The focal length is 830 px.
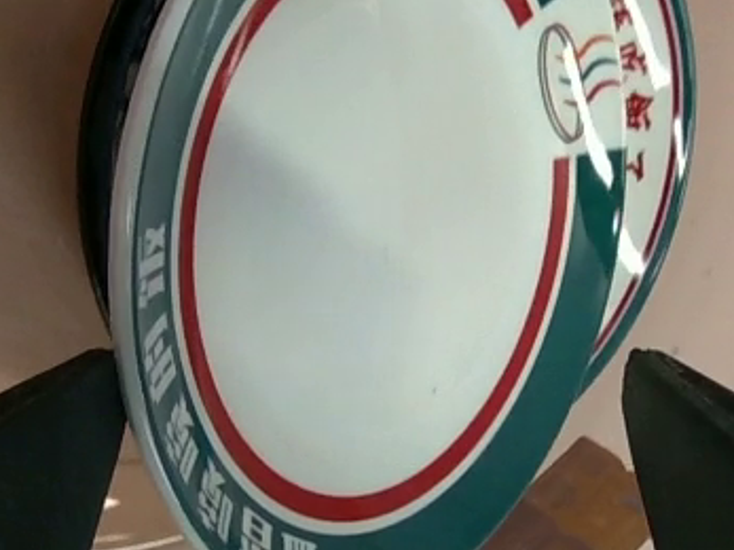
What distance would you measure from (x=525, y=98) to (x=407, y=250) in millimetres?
59

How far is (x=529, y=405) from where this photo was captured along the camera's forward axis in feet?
0.895

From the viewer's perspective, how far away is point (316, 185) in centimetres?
22.0

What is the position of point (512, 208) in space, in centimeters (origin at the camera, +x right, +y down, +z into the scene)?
(4.6, -2.1, 25.8)

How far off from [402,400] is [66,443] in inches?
5.33

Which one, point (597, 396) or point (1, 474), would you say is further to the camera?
point (597, 396)

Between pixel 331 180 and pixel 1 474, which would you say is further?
pixel 331 180

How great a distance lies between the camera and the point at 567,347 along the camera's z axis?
0.276 metres

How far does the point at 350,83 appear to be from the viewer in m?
0.216

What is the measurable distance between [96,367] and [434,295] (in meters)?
0.131

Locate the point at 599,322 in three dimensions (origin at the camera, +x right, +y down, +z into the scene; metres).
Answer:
(0.080, 0.016, 0.280)

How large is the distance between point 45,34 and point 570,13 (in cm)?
14.8

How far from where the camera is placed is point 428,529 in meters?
0.249

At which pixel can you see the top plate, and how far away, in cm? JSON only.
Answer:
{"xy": [379, 178], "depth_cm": 23.1}

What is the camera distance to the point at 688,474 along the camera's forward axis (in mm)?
114

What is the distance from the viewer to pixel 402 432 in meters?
0.247

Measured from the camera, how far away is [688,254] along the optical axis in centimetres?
41.5
